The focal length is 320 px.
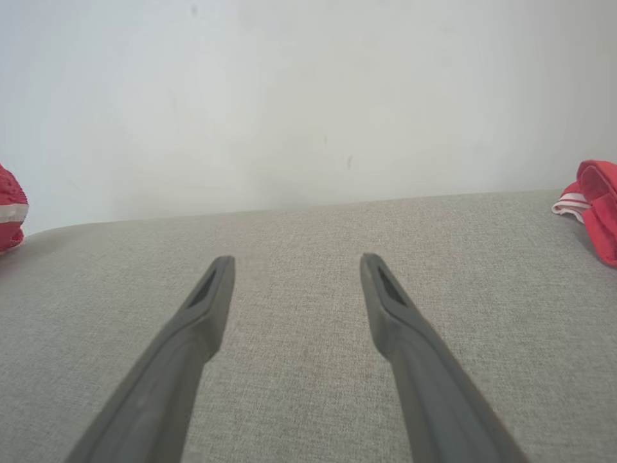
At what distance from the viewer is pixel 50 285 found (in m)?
0.310

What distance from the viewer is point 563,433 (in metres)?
0.118

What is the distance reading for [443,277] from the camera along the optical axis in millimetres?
209

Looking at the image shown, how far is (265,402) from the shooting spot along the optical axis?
155 mm

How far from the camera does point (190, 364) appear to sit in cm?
7.3

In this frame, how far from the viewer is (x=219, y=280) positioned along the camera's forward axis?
0.315 feet

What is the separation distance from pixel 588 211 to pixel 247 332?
249mm

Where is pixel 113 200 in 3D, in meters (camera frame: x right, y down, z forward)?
(-0.397, -0.064, 0.642)

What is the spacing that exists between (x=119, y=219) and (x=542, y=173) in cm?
75.5

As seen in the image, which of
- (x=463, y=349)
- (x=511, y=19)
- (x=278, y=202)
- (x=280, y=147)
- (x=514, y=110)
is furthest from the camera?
(x=278, y=202)

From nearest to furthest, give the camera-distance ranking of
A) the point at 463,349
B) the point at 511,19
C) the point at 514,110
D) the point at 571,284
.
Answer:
the point at 463,349, the point at 571,284, the point at 511,19, the point at 514,110

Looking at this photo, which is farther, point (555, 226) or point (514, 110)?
point (514, 110)

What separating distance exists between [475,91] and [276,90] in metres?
0.265

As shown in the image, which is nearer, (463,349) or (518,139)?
(463,349)

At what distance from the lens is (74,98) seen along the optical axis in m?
0.554

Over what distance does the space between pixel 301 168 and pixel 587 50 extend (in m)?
0.379

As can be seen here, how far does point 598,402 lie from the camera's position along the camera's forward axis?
0.124 meters

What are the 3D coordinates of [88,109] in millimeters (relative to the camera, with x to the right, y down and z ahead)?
(-385, -214, 558)

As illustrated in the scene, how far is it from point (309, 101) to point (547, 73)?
0.297m

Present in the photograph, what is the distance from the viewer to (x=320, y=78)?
44.4cm

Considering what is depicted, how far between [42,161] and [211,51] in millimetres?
456

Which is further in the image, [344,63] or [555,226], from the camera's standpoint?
[344,63]

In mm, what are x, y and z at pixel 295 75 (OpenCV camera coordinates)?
(-17, -216, 451)
